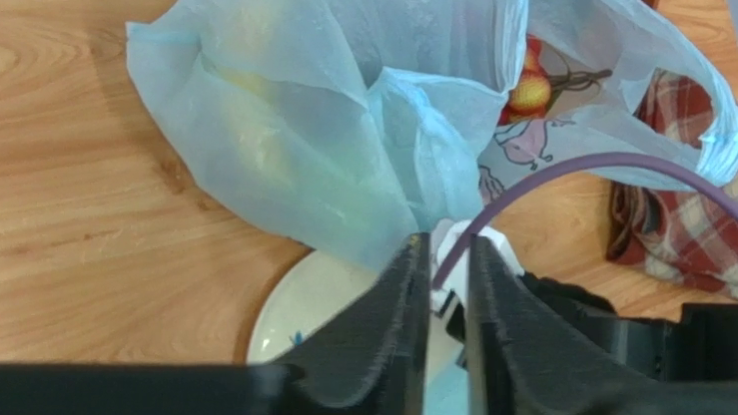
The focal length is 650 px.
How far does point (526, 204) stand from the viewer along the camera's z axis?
627 millimetres

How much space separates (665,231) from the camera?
2.118 feet

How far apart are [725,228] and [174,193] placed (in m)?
0.61

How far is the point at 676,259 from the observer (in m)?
0.67

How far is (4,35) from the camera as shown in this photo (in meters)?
0.45

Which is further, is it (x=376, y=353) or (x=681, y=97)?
(x=681, y=97)

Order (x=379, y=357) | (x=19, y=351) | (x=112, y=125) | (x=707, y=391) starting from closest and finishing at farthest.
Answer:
1. (x=707, y=391)
2. (x=379, y=357)
3. (x=19, y=351)
4. (x=112, y=125)

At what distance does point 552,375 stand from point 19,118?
0.45 meters

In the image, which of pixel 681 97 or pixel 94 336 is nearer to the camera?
pixel 94 336

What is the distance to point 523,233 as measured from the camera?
61.9 centimetres

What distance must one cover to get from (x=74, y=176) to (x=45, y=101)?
0.174 ft

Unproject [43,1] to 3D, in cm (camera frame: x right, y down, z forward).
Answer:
(-21.9, -14.1, 46.2)

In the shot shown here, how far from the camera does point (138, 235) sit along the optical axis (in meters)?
0.47

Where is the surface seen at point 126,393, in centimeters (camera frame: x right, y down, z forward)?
(-1.2, 0.9, 3.5)

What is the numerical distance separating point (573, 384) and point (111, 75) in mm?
466

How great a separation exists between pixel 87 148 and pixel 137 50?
0.08 m

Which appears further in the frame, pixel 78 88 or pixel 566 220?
pixel 566 220

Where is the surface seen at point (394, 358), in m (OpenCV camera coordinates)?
(0.004, 0.019, 0.082)

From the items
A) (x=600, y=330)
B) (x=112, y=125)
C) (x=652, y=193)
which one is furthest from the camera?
(x=652, y=193)

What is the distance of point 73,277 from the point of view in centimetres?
44.7

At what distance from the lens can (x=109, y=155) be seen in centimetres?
46.7

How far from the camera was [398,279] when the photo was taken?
0.378ft
